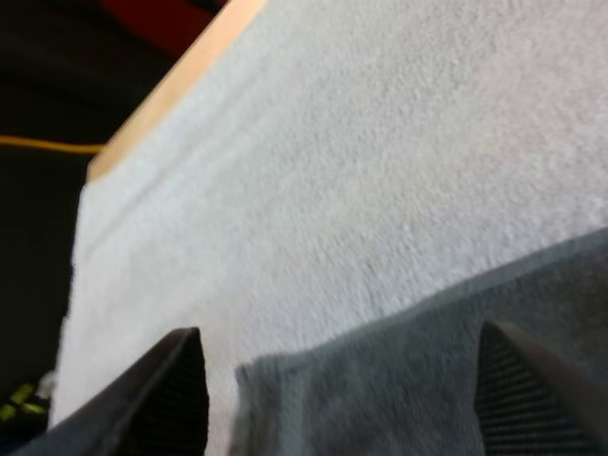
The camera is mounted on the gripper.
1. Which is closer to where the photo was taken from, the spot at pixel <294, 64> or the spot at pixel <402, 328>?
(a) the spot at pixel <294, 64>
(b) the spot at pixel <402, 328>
b
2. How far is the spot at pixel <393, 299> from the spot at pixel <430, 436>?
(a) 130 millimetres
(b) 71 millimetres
b
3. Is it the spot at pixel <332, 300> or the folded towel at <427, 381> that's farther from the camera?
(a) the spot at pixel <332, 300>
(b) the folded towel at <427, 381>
a
